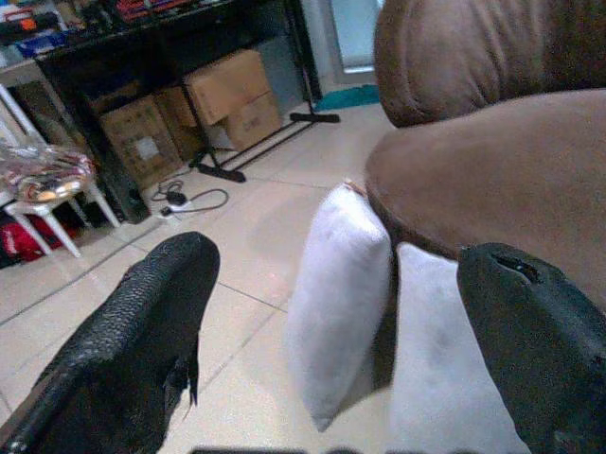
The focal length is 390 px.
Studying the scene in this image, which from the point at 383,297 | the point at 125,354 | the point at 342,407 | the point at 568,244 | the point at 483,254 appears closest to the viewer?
the point at 125,354

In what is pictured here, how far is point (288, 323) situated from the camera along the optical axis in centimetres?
78.7

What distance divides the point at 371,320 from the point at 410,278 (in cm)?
14.4

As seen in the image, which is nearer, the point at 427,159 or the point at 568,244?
the point at 568,244

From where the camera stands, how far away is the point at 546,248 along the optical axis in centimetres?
41.6

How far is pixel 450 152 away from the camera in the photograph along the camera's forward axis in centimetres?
58.8

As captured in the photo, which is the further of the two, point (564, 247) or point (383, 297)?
point (383, 297)

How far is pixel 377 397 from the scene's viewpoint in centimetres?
72.2

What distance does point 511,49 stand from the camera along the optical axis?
2.379ft

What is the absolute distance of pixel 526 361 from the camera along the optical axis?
75 millimetres

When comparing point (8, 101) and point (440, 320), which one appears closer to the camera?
point (440, 320)

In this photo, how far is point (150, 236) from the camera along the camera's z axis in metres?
1.48

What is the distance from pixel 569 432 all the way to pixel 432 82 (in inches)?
29.33

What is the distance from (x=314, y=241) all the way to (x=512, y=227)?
324mm

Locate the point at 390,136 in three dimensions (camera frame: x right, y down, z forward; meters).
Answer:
(0.164, -0.180, 0.761)

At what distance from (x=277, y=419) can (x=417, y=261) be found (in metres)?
0.46

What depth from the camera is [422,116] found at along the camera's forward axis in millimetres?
748

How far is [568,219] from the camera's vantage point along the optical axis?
42.3 centimetres

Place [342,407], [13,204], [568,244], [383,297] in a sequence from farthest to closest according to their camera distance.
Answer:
[13,204] → [342,407] → [383,297] → [568,244]

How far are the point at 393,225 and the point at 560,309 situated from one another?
1.729 feet

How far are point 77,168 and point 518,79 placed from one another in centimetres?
144.7

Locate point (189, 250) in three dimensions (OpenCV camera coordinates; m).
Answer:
(-0.026, 0.005, 0.086)

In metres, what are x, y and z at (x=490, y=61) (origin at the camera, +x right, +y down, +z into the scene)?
(0.348, -0.318, 0.729)
